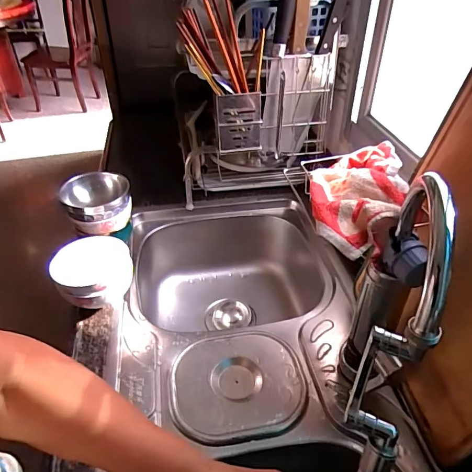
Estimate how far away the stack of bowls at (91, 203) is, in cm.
74.8
